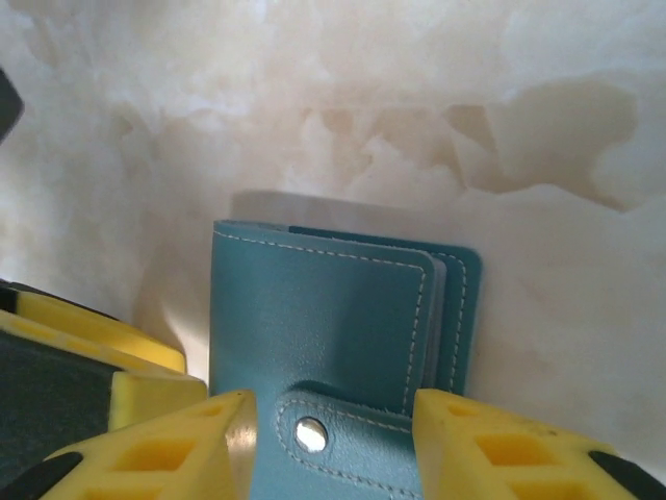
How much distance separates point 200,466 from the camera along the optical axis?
0.200 ft

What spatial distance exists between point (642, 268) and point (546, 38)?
56mm

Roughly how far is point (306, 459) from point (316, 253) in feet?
0.19

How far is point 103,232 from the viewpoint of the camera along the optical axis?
0.17 meters

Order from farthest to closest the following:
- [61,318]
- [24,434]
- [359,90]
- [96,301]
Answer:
[96,301], [61,318], [359,90], [24,434]

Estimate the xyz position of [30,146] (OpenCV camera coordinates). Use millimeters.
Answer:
(-145, -52, 195)

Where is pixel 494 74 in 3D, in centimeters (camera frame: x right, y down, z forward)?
(3.9, -4.3, 9.8)

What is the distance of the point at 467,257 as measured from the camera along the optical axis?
105mm

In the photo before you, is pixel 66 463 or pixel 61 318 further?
pixel 61 318

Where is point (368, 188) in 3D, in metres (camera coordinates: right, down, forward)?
(0.010, -0.019, 0.116)

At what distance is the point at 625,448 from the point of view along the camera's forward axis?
0.306 ft

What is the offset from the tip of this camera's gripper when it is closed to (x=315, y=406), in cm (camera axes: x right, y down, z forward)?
(-0.5, 0.5, 1.6)

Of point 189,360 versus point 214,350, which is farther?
point 189,360

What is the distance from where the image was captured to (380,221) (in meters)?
0.12

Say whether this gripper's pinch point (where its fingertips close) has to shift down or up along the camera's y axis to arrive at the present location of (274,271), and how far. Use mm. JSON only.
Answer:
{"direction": "up", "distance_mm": 31}

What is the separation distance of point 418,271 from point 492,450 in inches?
1.58

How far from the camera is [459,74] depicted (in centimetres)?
10.2

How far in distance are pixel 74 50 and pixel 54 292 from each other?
111mm

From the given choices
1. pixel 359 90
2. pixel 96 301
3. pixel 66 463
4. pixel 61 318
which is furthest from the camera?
pixel 96 301

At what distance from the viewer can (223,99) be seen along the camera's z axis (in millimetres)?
137

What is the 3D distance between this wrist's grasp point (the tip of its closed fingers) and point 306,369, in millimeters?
20

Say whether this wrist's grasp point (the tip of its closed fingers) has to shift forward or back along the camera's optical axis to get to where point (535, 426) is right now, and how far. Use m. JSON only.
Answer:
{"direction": "back", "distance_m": 0.022}

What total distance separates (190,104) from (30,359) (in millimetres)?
96

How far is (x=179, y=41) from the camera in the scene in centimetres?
14.4

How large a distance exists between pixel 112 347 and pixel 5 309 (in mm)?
35

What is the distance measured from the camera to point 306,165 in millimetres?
125

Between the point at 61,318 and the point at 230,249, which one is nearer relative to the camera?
the point at 230,249
